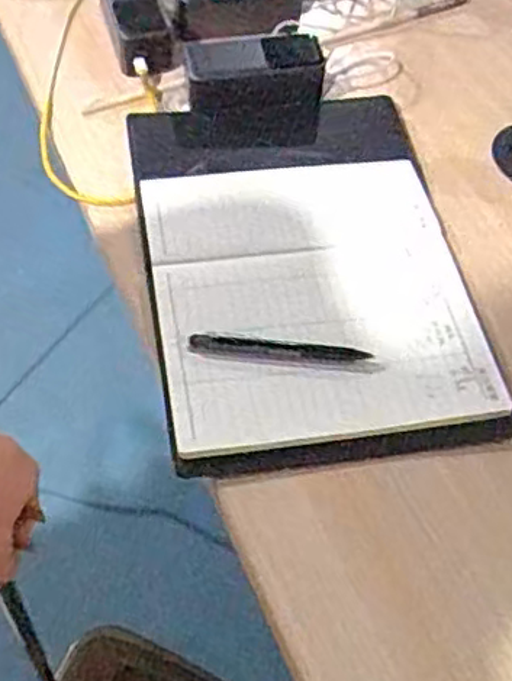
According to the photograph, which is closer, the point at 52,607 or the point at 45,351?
the point at 52,607

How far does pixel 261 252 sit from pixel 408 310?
12.9 cm

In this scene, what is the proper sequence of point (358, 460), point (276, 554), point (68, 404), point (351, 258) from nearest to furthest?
point (276, 554) → point (358, 460) → point (351, 258) → point (68, 404)

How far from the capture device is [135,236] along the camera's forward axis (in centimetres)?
69.9

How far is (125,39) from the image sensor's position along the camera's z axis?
82.5 centimetres

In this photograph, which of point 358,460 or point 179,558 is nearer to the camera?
point 358,460

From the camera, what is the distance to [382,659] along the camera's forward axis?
518mm

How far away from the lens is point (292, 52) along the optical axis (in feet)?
2.579

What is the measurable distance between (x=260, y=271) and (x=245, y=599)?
0.796 m

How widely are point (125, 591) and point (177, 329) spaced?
84.3 centimetres

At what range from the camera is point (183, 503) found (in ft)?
4.502

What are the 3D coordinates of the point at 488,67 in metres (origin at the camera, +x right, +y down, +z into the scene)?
(0.244, -0.288, 0.862)

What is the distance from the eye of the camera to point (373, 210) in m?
0.715

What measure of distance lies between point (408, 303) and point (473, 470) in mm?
143

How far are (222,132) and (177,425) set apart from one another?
1.047 feet

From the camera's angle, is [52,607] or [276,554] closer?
[276,554]

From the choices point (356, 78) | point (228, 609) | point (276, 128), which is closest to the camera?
point (276, 128)

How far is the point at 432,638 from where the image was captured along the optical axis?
53.0 centimetres

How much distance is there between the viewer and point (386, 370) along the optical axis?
24.57 inches

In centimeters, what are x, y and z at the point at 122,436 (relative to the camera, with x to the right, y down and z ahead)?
(-23.8, 17.1, 146.1)

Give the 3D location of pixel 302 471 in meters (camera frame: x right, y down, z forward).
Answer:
(0.032, 0.092, 0.582)

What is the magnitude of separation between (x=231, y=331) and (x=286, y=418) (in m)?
0.081

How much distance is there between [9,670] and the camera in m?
1.217
